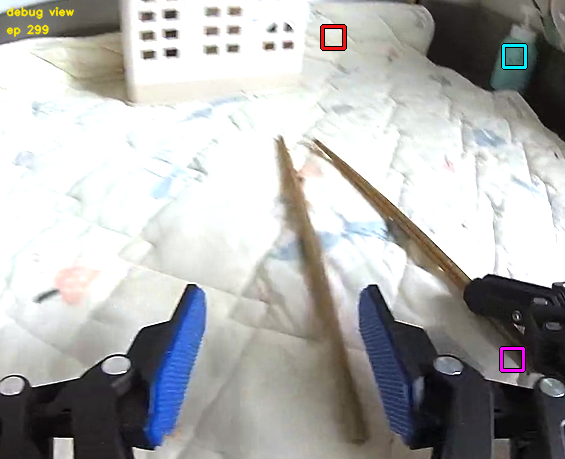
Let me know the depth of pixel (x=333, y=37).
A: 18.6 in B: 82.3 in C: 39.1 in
A
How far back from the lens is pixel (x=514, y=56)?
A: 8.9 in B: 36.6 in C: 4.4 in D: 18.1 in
D
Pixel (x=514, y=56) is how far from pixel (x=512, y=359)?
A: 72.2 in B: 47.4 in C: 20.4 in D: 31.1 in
C
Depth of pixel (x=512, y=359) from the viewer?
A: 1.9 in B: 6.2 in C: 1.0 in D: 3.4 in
B
